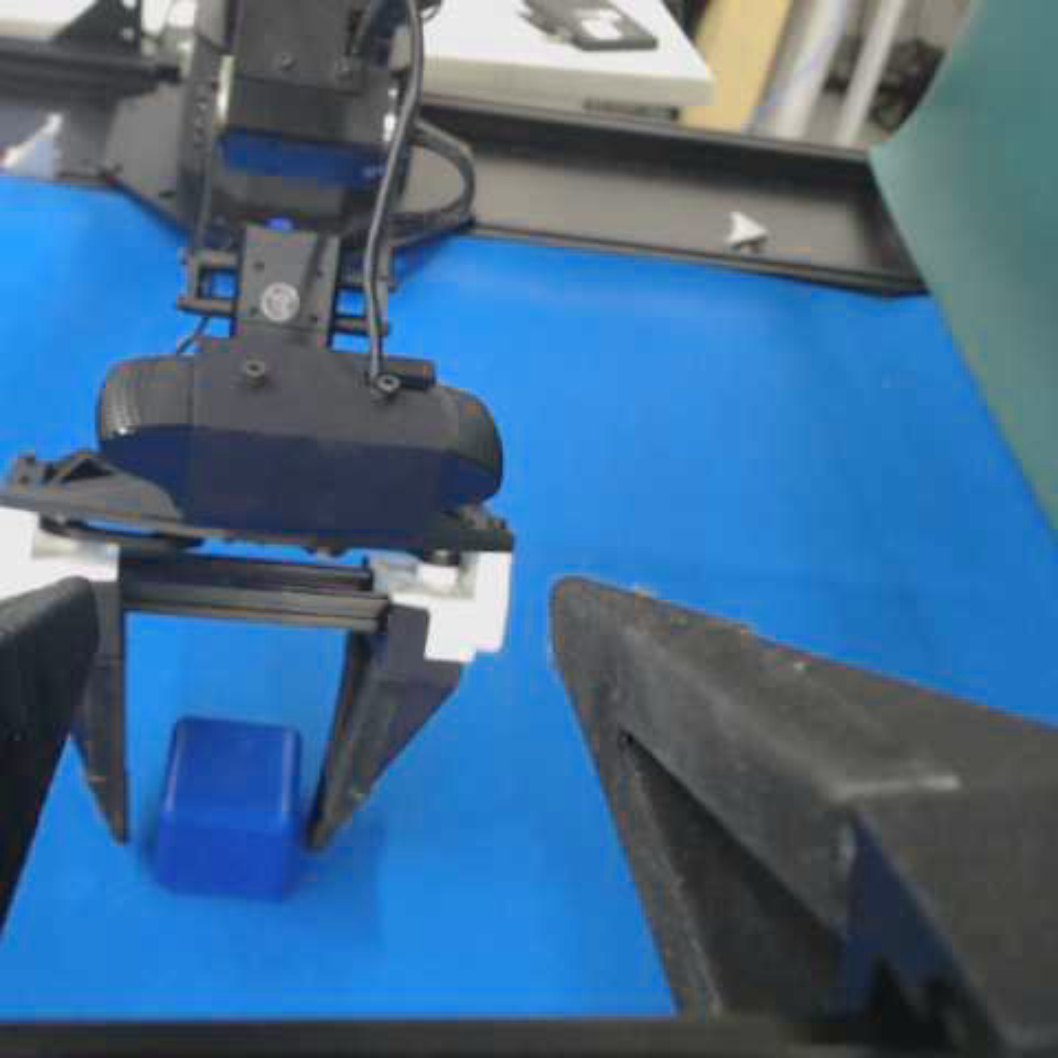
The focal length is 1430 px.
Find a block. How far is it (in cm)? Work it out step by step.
Position in the image: (228, 807)
Edge pixels: (220, 896), (234, 720)
Size in pixels = √((234 - 220)² + (896 - 720)²) = 177 px
Actual size ≈ 5.3 cm
Depth = focal length · actual size / size in pixels = 1430 · 5.3 / 177 = 42.8 cm
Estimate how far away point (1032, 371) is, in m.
0.687
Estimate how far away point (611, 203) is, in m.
0.825
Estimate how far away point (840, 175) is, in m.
0.883
